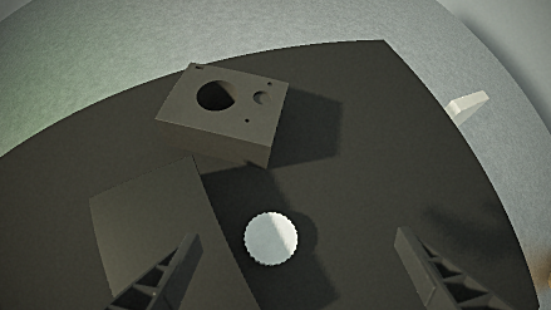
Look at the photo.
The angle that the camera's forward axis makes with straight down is 30°.
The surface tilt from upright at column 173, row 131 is 0°.
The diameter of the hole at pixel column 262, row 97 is 2 cm.
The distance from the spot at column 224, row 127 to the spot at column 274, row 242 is 13 cm.
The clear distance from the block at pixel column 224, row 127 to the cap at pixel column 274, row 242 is 6 cm.
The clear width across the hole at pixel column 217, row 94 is 5 cm.
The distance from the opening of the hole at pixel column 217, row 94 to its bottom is 5 cm.
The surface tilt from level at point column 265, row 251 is 0°.
